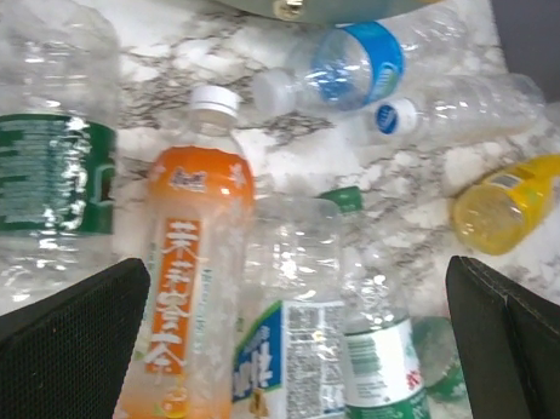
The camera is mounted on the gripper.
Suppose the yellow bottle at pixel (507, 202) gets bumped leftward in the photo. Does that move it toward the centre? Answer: yes
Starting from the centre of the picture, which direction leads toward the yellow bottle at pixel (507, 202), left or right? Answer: right
